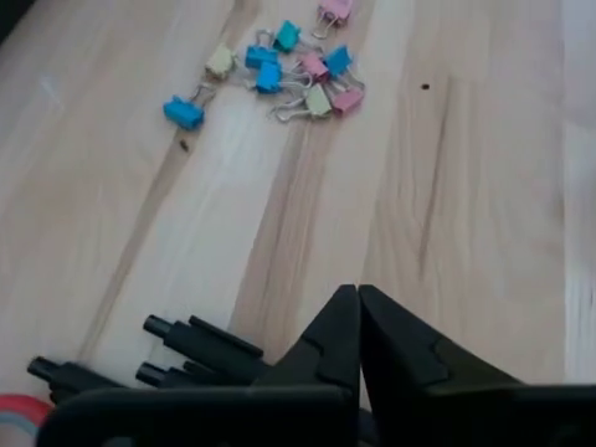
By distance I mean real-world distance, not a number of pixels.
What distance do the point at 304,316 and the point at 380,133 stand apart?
0.09m

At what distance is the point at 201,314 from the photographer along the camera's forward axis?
0.487 ft

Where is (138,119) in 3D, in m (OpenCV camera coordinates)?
(-0.067, -0.044, 0.174)

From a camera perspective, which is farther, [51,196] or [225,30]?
[225,30]

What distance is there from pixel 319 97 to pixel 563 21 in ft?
0.56

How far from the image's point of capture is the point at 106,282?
5.83 inches

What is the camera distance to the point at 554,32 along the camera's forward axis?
232mm

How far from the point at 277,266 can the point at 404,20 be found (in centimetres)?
15.5

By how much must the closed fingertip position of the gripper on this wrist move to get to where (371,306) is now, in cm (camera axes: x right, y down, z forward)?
(0.1, -0.2, -1.9)

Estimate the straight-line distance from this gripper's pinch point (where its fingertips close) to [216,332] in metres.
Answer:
0.06

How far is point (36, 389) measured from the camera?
0.13 meters

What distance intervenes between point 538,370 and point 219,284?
13.3 cm

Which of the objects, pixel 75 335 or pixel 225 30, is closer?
pixel 75 335

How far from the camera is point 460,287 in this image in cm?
16.6

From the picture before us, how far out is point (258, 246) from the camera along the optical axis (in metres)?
0.16

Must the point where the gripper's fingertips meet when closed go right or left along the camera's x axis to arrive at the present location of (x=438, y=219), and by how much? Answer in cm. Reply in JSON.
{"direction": "right", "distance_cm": 4.8}

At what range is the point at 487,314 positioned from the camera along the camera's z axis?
0.16 m

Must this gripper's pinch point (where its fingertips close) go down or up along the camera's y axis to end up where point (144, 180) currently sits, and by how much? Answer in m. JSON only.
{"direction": "up", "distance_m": 0.037}

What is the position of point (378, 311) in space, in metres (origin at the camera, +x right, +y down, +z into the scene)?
(0.017, 0.019, 0.086)

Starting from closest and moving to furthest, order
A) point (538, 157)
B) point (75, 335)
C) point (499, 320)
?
point (75, 335), point (499, 320), point (538, 157)

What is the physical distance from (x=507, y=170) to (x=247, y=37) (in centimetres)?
14.2

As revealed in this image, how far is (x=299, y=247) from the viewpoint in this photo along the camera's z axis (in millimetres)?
163

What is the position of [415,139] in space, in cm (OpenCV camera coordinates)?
(5.6, -4.0, 19.0)

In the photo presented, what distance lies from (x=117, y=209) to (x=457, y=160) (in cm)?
15.1

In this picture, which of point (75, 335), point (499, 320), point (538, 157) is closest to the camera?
point (75, 335)

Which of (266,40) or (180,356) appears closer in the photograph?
(180,356)

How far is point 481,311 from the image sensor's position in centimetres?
16.3
